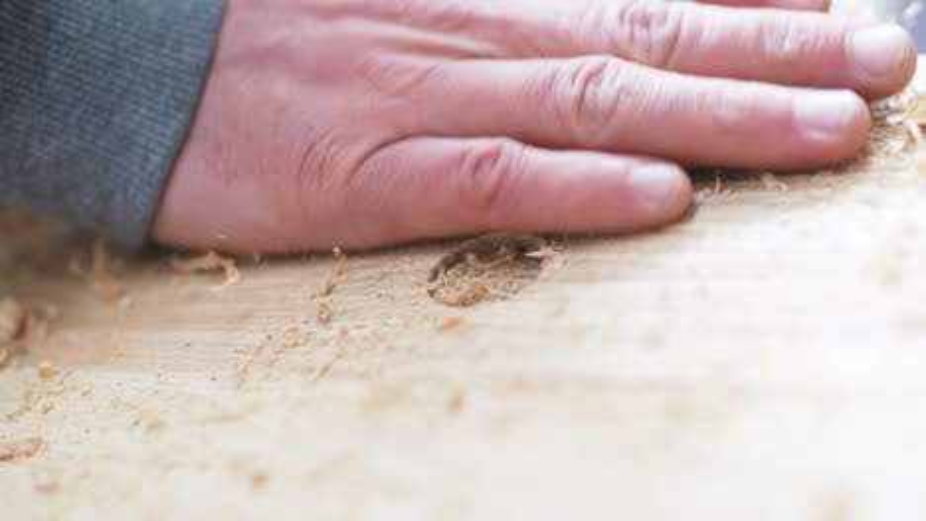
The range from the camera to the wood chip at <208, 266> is 251 mm.
